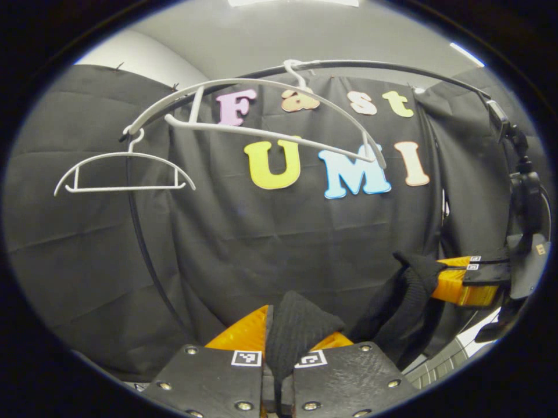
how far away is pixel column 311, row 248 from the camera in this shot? 1010 mm.
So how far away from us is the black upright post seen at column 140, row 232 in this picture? 453 mm.
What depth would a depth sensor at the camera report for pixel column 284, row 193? 1070 mm.
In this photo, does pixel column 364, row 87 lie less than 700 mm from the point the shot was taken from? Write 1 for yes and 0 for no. 0
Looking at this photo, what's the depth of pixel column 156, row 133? 1025 mm.
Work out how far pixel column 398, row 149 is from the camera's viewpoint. 954 mm.
